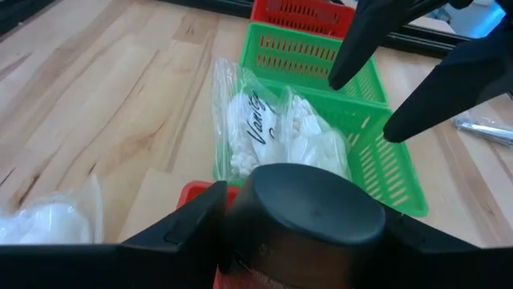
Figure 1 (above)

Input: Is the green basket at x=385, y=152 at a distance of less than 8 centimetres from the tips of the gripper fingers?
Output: nope
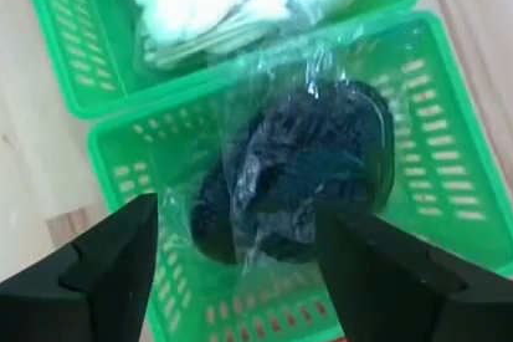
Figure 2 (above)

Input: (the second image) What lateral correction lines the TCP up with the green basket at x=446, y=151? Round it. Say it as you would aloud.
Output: right ten centimetres
